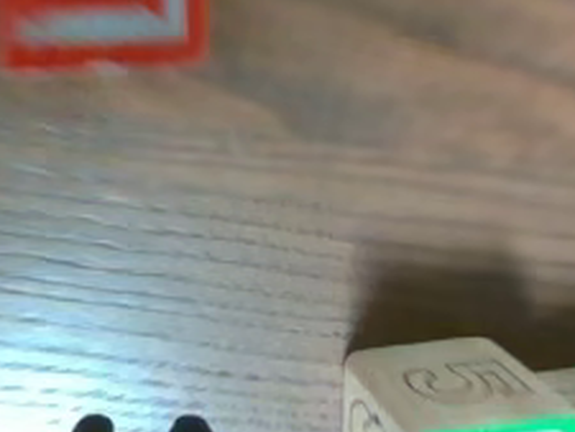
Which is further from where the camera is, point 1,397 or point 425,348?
point 425,348

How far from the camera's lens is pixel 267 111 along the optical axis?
5.82 inches

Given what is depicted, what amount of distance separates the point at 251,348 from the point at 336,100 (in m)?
0.05

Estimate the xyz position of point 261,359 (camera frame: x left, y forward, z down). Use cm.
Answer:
(0.6, 16.1, 2.7)

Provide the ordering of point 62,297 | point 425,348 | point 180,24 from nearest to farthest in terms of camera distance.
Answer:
point 180,24 < point 62,297 < point 425,348

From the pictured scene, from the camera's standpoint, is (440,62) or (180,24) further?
(440,62)

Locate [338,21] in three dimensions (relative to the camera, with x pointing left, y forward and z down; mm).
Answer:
(-8, 147, -34)

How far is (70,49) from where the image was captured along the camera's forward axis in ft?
0.35

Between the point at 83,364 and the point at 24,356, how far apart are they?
11mm

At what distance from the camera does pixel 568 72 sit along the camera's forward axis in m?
0.16

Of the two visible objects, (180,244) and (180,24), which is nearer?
(180,24)

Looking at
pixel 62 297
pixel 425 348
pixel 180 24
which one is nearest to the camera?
pixel 180 24

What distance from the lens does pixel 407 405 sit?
0.15 m

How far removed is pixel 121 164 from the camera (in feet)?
0.47

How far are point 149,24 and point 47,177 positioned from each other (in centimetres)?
4.3

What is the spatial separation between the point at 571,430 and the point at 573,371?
3.7cm

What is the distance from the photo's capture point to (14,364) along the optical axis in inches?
5.76

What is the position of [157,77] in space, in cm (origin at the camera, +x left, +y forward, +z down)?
(2.3, 14.0, -2.4)

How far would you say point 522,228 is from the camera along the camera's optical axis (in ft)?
0.56

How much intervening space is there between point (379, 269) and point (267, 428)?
0.124 ft

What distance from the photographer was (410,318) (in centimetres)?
16.8

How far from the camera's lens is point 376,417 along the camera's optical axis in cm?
15.2

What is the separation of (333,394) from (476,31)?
7.3cm
